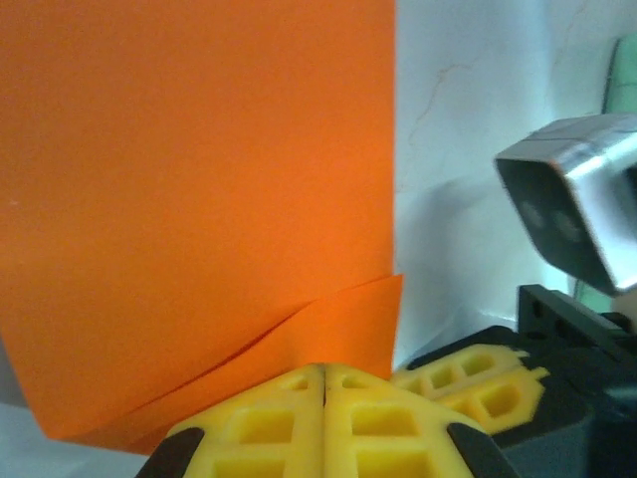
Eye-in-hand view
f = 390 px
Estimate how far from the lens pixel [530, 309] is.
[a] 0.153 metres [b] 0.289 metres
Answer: [a] 0.153 metres
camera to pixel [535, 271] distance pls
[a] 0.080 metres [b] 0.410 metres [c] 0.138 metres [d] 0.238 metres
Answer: [d] 0.238 metres
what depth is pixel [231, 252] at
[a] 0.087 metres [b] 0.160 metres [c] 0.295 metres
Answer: [a] 0.087 metres
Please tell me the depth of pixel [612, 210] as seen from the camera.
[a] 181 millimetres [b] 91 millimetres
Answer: [b] 91 millimetres
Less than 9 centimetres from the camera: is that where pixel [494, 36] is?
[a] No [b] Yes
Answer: [a] No
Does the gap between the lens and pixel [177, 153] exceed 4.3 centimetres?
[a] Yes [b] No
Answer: [a] Yes
